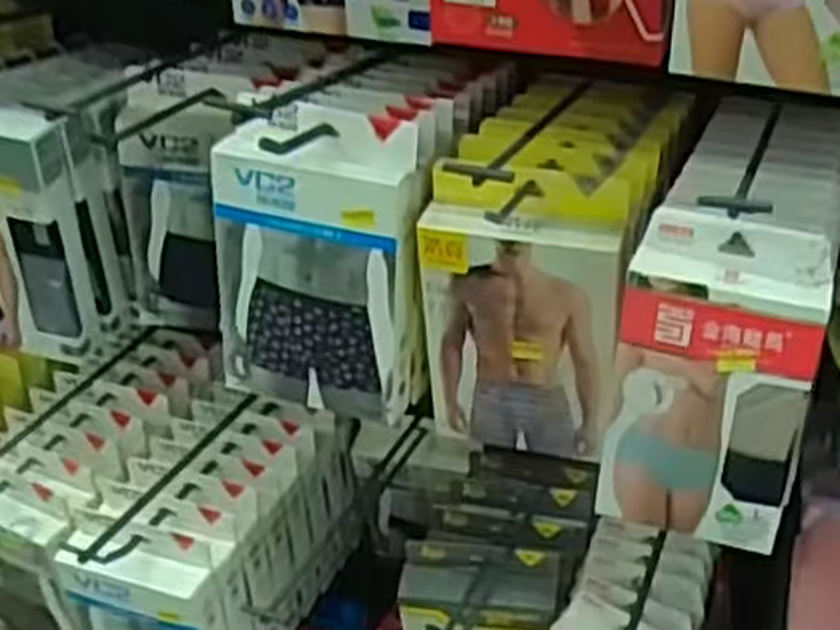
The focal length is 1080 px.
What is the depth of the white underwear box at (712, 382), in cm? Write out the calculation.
Endpoints: (744, 217), (680, 531)
Physical size ≈ 19.2 cm
Apparent size = sqrt((744 - 680)^2 + (531 - 217)^2) = 320 px
Distance from the camera = focal length * physical size / apparent size = 1080 * 19.2 / 320 = 64.8 cm
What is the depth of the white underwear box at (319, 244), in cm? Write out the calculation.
Endpoints: (317, 104), (317, 408)
Physical size ≈ 21.0 cm
Apparent size = 408 - 104 = 304 px
Distance from the camera = focal length * physical size / apparent size = 1080 * 21.0 / 304 = 74.6 cm
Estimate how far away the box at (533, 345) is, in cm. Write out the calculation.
Endpoints: (520, 220), (520, 449)
Physical size ≈ 15.6 cm
Apparent size = 449 - 220 = 229 px
Distance from the camera = focal length * physical size / apparent size = 1080 * 15.6 / 229 = 73.6 cm
